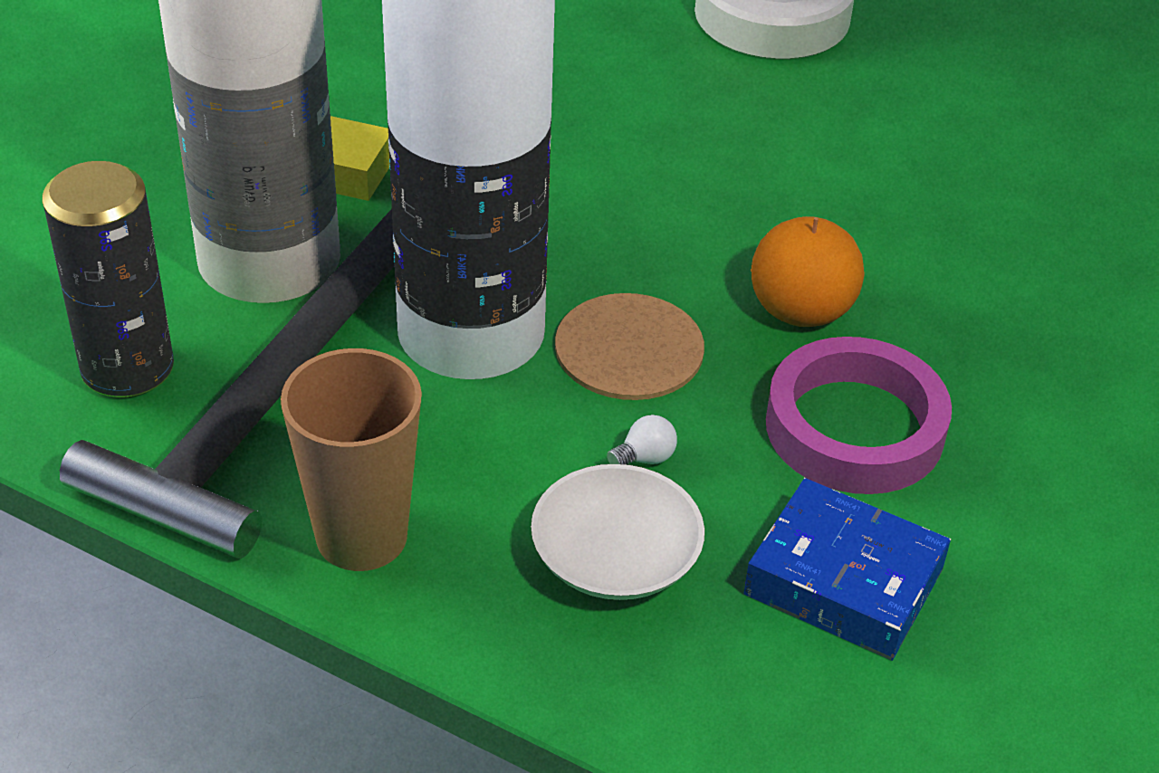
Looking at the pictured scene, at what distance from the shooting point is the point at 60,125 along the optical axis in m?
1.212

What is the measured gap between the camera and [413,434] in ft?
2.928

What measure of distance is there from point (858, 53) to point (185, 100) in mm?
524

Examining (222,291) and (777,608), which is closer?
(777,608)

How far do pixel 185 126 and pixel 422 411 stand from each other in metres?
0.209

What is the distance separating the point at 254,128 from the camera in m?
1.003

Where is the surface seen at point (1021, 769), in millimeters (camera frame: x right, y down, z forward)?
(213, 185, 873)

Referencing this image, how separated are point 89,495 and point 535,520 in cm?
24.0

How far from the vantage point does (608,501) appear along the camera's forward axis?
97.7 cm

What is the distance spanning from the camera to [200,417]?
1.022m

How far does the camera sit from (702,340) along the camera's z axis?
107.7 centimetres

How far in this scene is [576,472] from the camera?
3.184ft

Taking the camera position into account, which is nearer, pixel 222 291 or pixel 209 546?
pixel 209 546

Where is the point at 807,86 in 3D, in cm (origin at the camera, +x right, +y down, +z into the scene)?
(16.1, -21.2, 127.5)

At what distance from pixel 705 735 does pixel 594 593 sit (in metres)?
0.091

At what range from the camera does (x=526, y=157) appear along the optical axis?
37.64 inches

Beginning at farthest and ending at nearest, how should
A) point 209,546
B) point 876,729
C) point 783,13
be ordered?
point 783,13 > point 209,546 > point 876,729
